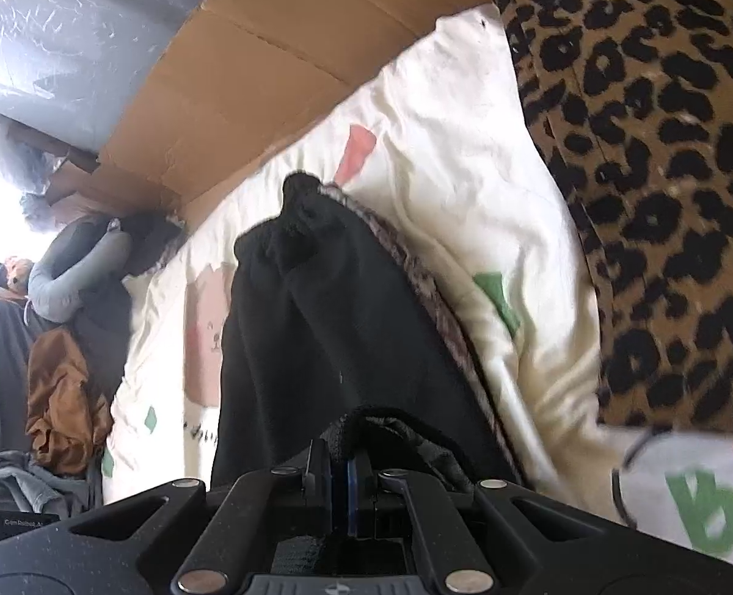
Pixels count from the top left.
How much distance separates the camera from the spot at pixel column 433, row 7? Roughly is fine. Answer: 15 in
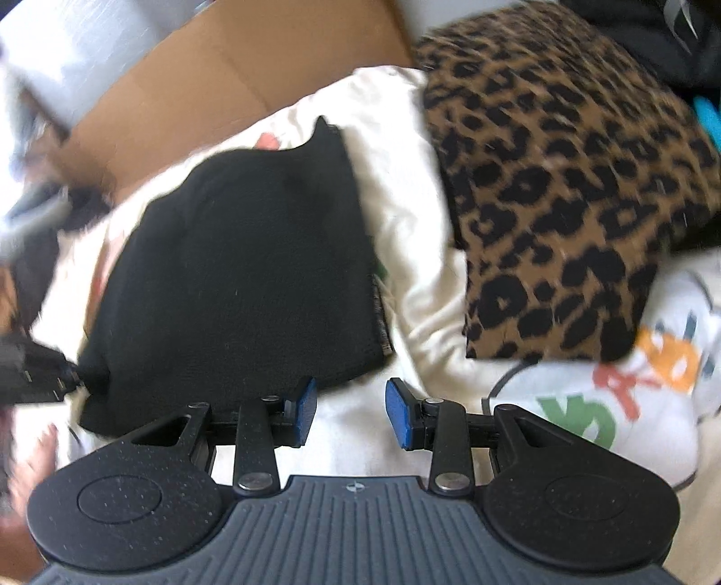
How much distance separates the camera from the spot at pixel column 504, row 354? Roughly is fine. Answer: 6 in
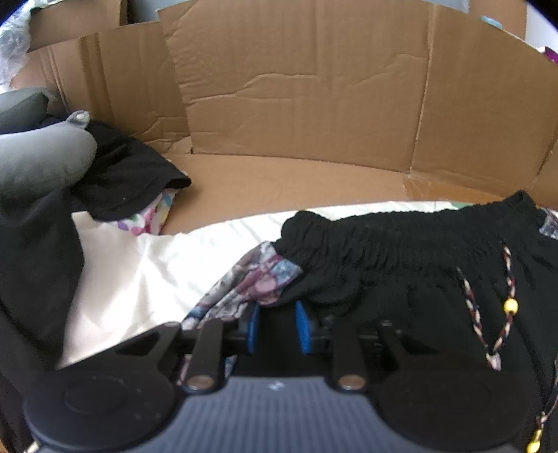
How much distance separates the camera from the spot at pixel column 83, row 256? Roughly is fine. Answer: 6 in
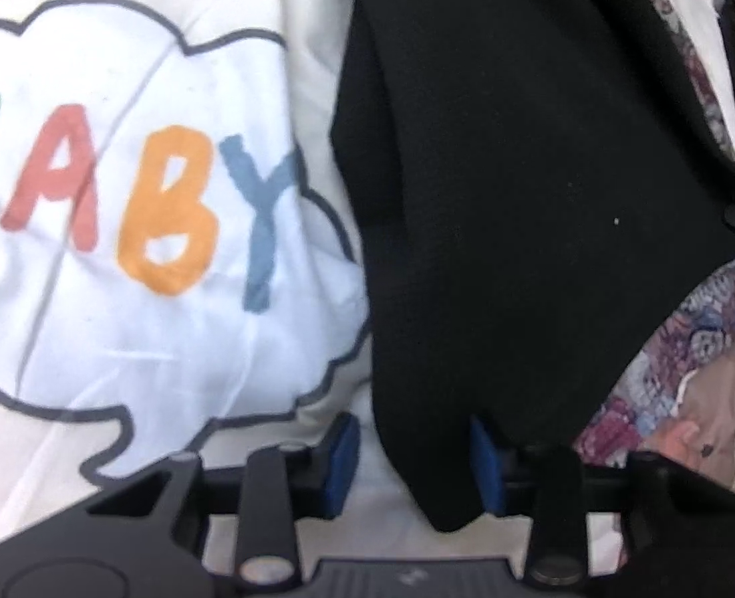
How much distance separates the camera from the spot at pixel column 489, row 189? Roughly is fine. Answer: 6 in
